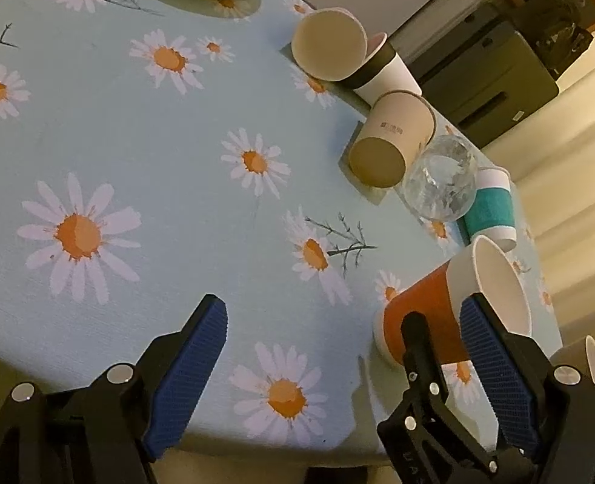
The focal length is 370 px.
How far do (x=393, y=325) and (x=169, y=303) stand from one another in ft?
0.463

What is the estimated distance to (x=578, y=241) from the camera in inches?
35.80

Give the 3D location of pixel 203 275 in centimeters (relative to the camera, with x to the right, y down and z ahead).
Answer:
(-5.1, 1.8, 19.6)

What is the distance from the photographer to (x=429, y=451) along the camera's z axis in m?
0.149

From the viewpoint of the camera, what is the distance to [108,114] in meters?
0.196

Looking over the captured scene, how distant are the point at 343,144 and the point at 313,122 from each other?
0.036 m

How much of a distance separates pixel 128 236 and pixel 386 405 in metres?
0.188

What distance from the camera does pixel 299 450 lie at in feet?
0.593

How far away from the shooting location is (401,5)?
52.99 inches

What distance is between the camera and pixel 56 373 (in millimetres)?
129

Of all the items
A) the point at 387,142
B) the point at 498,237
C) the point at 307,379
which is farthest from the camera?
the point at 498,237

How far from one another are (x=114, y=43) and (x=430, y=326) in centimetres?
28.4

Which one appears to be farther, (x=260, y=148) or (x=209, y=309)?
(x=260, y=148)

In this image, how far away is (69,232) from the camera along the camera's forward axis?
0.517 ft

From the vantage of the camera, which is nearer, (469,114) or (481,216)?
(481,216)

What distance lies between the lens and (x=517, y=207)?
2.025 feet

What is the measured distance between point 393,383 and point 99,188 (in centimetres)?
22.0

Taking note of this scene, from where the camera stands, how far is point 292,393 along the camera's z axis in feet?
0.640

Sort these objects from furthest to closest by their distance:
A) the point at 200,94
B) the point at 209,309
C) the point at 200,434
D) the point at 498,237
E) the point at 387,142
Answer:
the point at 498,237 → the point at 387,142 → the point at 200,94 → the point at 200,434 → the point at 209,309

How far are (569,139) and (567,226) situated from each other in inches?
13.42

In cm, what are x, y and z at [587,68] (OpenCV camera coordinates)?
(107.0, -62.9, 97.0)

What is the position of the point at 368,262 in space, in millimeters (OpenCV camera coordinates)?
(54, 16, 284)

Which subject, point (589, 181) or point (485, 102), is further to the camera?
point (485, 102)
